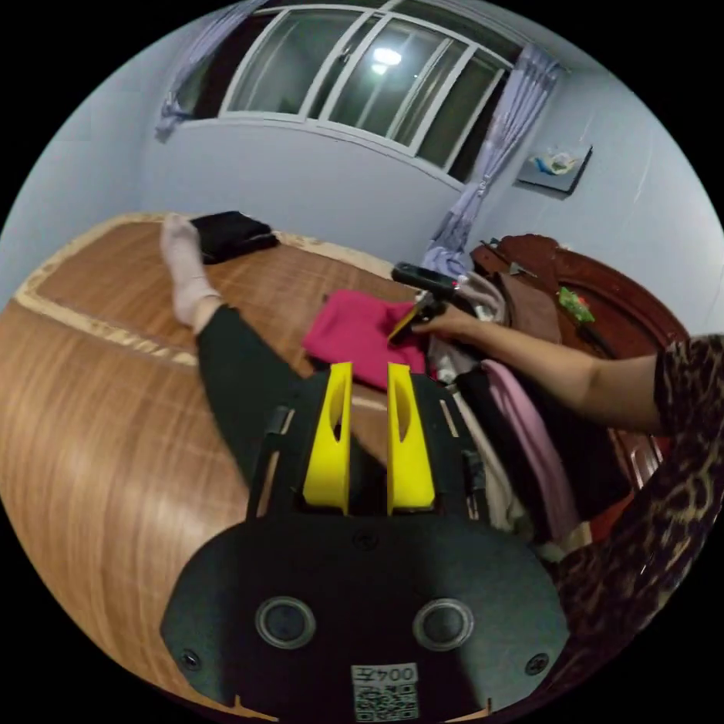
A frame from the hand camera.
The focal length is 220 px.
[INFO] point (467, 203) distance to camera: 1424 millimeters
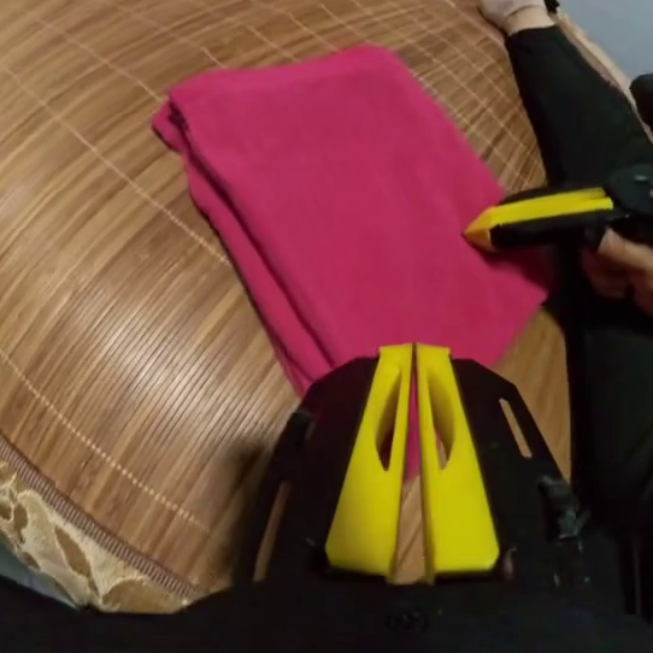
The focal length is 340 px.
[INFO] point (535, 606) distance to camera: 37 millimeters
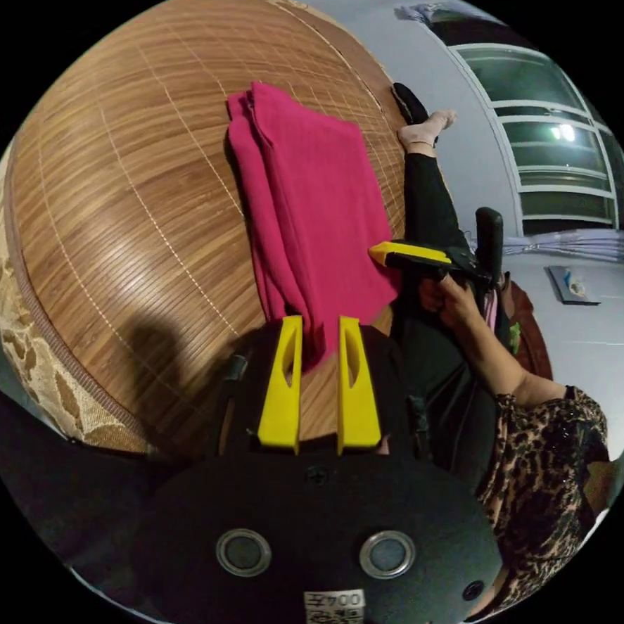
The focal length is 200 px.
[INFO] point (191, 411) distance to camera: 148 millimeters
